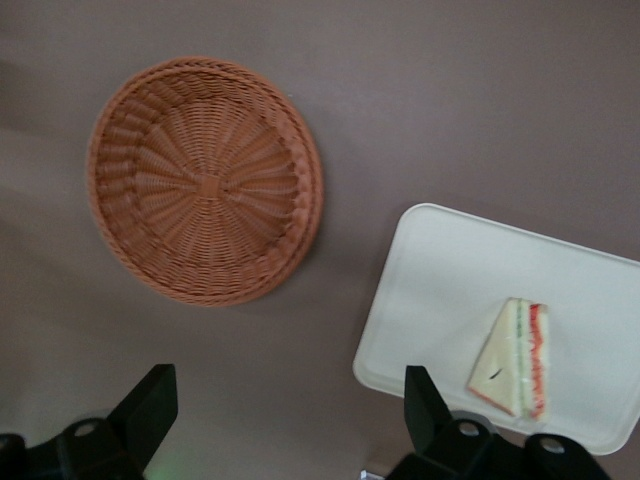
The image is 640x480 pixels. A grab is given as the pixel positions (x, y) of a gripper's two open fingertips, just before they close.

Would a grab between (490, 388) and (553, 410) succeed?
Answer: Yes

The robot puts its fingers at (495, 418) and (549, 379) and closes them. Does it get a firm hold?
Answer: No

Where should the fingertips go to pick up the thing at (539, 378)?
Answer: [[493, 379], [556, 404]]

